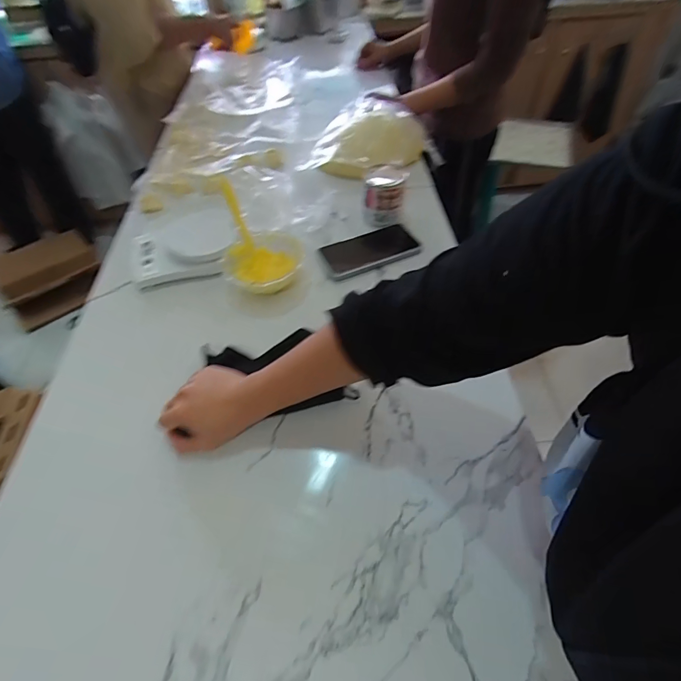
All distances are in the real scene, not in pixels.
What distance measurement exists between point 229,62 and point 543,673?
1365 mm

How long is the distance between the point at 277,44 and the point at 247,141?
72.3cm

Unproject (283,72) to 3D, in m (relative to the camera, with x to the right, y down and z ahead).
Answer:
(-0.152, -0.711, 1.043)

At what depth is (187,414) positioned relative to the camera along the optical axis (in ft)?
1.43

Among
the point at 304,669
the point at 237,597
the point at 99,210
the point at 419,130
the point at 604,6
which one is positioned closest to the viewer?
the point at 304,669

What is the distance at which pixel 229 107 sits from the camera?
0.95 meters

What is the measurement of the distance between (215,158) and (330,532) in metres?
0.76

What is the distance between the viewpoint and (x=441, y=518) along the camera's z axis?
40.0 cm

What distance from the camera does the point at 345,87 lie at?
1.09 metres

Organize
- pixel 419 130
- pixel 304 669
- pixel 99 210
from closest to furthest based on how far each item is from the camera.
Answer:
pixel 304 669, pixel 419 130, pixel 99 210

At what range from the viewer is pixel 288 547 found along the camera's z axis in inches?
15.26

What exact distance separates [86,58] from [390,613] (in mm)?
1424

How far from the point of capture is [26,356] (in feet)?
5.30

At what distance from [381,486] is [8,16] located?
2.09 metres

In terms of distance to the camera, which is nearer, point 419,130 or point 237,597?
point 237,597

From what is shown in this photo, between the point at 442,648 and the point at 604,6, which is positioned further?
the point at 604,6

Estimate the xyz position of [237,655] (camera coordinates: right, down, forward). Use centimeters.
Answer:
(-8.8, 27.1, 33.8)

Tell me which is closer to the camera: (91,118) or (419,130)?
(419,130)

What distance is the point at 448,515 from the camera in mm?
401

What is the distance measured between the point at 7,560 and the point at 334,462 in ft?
1.09

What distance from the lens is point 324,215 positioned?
2.265ft

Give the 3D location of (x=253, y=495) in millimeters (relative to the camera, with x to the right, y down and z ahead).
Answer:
(-94, 168, 425)

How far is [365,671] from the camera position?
32.8cm
